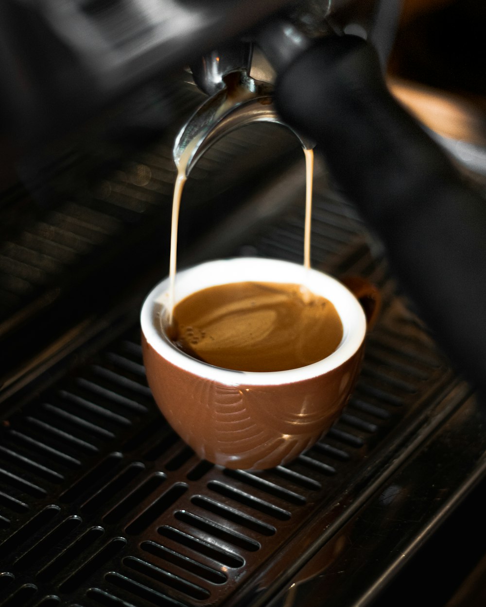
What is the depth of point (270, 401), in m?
0.623
